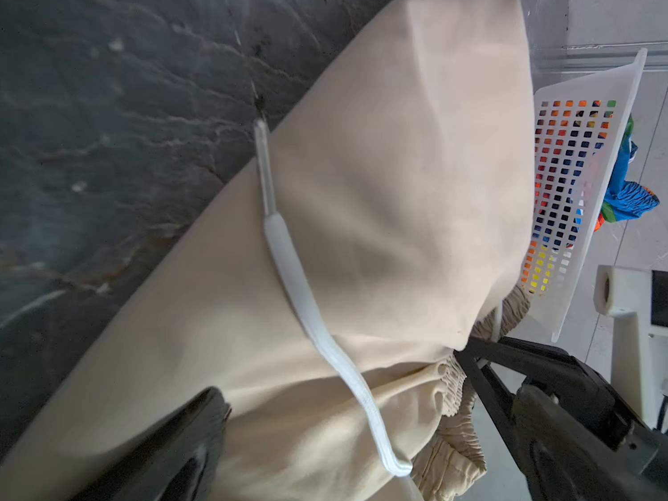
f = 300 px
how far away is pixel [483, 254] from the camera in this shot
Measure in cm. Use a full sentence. Seen from the camera, pixel [483, 254] lies at a depth of 12.6 cm.
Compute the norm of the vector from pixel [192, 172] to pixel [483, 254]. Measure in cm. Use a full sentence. In the real scene, pixel [192, 172] and pixel [483, 254] are separated by 11.4 cm, point to point.
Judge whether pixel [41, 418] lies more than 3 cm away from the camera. Yes.
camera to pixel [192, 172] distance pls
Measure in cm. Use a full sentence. Pixel [192, 172] has a depth from the camera of 8.2 cm.
